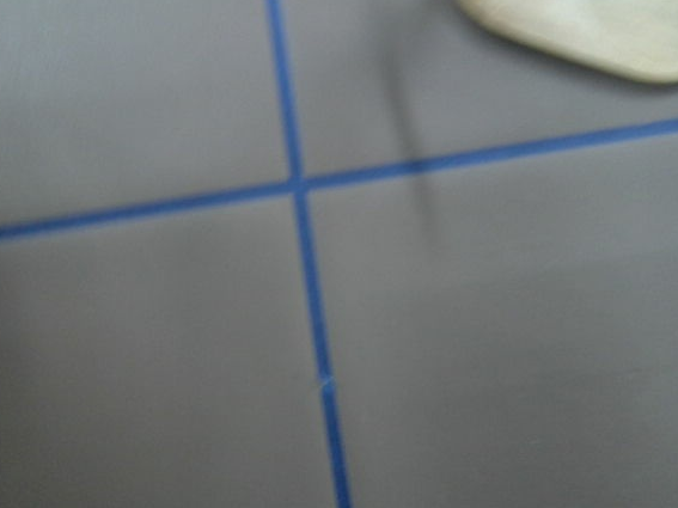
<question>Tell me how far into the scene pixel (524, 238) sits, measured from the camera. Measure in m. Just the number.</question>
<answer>0.376</answer>
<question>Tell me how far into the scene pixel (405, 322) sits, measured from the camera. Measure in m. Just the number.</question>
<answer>0.375</answer>
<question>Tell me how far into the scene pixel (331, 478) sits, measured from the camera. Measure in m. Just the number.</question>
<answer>0.373</answer>
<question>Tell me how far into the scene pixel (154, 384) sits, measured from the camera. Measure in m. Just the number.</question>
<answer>0.374</answer>
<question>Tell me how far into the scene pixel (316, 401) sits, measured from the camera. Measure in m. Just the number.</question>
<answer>0.374</answer>
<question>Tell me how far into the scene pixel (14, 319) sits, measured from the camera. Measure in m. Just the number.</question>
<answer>0.374</answer>
